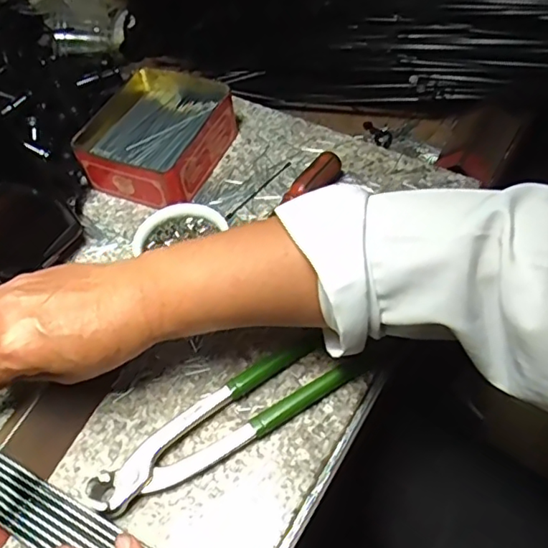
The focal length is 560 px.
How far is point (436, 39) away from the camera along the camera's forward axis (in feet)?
1.759

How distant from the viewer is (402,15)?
21.86 inches

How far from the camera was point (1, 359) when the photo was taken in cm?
30.4

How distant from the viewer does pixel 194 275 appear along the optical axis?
12.45 inches

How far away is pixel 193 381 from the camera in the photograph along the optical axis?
38.9 cm

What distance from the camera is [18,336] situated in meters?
0.303

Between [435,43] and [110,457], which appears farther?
[435,43]

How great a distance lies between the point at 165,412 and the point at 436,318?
0.190 metres

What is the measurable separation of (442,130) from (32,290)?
40.8 centimetres

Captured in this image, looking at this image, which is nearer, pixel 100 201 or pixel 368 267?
pixel 368 267

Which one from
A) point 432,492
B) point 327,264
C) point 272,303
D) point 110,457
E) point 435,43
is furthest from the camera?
point 435,43

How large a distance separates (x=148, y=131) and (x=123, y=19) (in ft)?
0.794

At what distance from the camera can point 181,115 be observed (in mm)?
533

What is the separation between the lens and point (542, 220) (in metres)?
0.280

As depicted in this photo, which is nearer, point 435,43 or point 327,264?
point 327,264

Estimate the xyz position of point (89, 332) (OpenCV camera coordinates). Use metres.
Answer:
(-0.103, 0.033, 0.315)

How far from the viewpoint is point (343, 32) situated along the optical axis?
563 mm

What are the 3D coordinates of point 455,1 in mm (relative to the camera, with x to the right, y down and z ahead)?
(168, -252, 521)

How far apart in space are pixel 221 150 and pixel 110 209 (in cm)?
11.5

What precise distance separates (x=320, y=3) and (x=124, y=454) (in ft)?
1.483

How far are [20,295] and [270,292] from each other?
139mm

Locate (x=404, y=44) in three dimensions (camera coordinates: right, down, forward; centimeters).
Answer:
(12.6, -22.1, 54.5)

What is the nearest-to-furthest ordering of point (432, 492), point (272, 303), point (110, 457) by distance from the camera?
point (272, 303)
point (110, 457)
point (432, 492)
